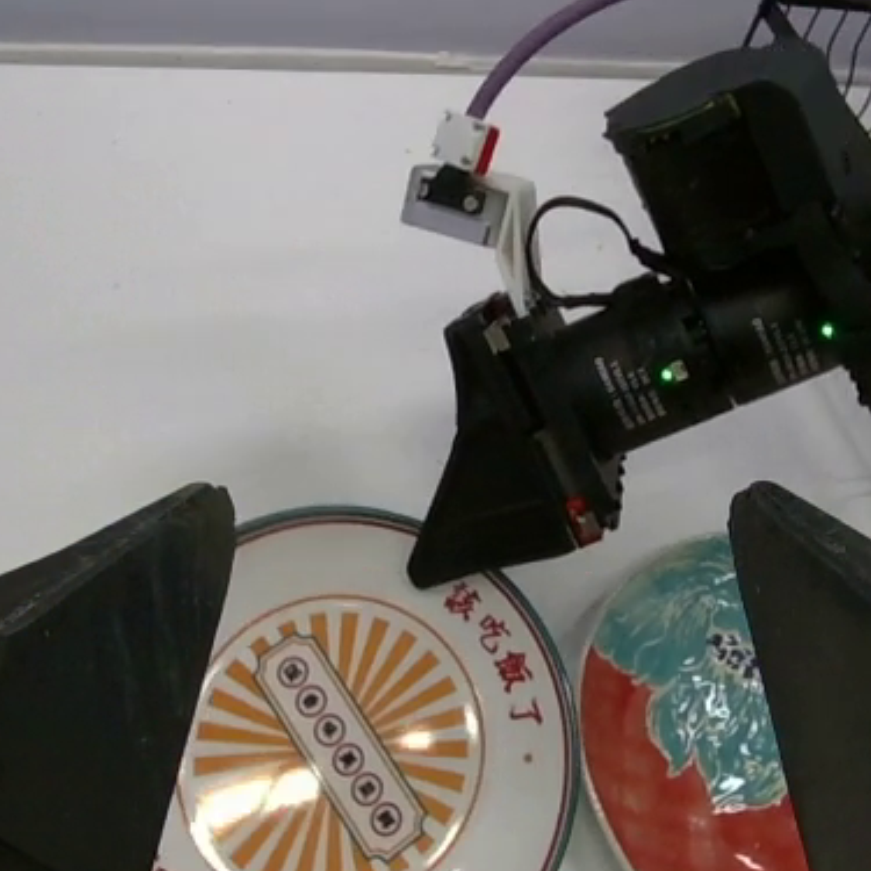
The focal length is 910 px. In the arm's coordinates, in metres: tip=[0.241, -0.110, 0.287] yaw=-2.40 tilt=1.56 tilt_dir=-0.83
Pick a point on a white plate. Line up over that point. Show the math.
White plate: pixel (379, 786)
Spot straight below the gripper: (324, 861)
Offset right in the picture ≈ 0.020 m
Offset up in the picture ≈ 0.031 m
Picture right, in the arm's axes = (cos(yaw), sin(yaw)) = (cos(-2.40), sin(-2.40)) = (-0.737, -0.675)
Picture up, in the arm's axes = (-sin(yaw), cos(yaw)) = (0.675, -0.737)
Move = offset right × picture right + offset up × picture up = 0.020 × (-0.737, -0.675) + 0.031 × (0.675, -0.737) = (0.006, -0.036) m
New position = tip + move = (0.241, -0.110) + (0.006, -0.036) = (0.247, -0.146) m
Distance to move = √(0.006² + (-0.036)²) = 0.036 m
Lined up to begin with (within 0.02 m)? 0.036 ≥ 0.02, so no
